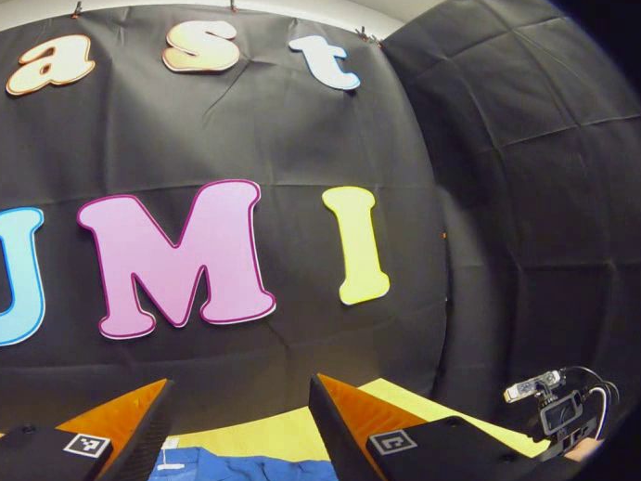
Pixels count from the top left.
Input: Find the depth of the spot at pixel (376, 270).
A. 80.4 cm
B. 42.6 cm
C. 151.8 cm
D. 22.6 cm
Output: A
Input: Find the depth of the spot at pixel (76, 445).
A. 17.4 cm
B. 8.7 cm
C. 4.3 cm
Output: C
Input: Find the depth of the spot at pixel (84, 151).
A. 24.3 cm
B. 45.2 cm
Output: B
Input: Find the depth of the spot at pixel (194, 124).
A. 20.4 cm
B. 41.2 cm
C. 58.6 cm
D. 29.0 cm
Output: C
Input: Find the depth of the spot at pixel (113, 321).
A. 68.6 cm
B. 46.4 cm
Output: B
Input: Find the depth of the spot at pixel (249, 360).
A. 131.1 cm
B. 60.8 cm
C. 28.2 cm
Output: B
